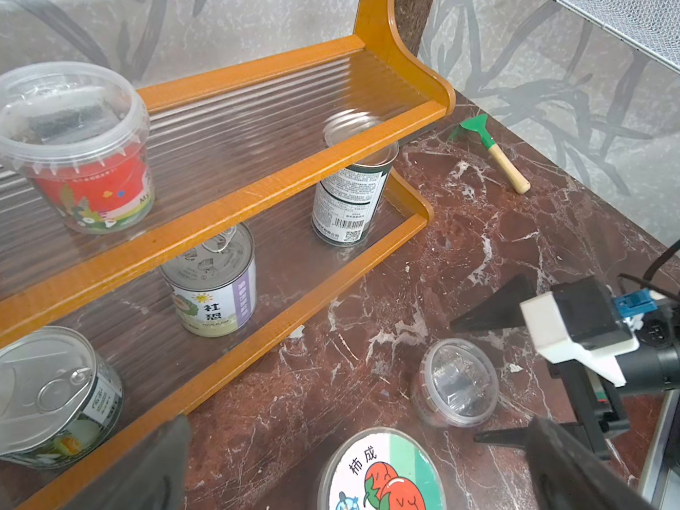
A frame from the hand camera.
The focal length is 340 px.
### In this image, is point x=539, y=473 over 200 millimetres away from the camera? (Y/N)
N

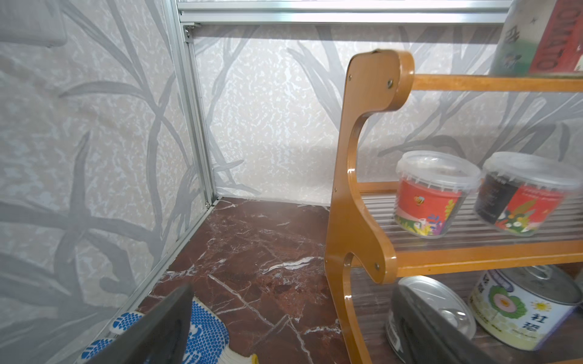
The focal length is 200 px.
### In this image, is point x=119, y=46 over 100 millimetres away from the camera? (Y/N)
Y

